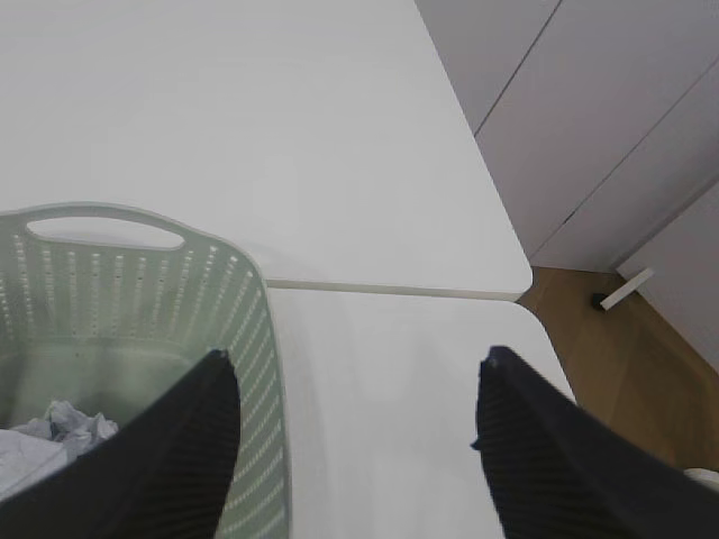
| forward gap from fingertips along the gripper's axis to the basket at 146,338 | 0.172 meters |
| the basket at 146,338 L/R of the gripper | left |
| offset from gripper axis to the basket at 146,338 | left by 0.118 meters and down by 0.106 meters |
